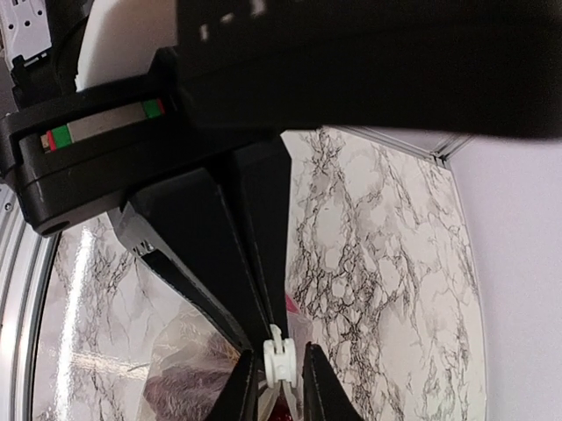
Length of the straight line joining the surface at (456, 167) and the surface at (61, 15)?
~76.5 centimetres.
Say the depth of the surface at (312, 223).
~42.8 centimetres.
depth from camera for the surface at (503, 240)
~48.3 centimetres.
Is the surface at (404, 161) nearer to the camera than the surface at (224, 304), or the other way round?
The surface at (224, 304).
